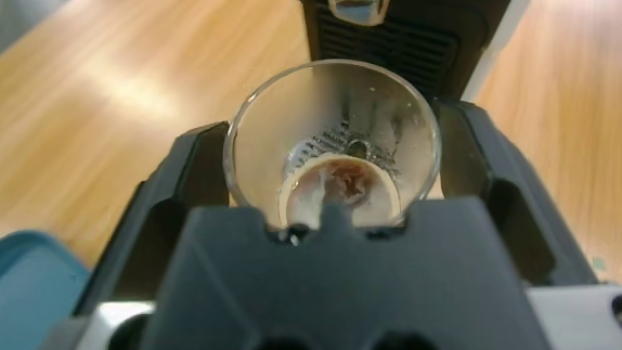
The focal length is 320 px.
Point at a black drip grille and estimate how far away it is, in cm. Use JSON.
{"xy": [418, 53], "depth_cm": 14.9}
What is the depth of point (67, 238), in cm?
21.2
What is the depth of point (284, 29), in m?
0.31
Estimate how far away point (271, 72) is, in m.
0.28
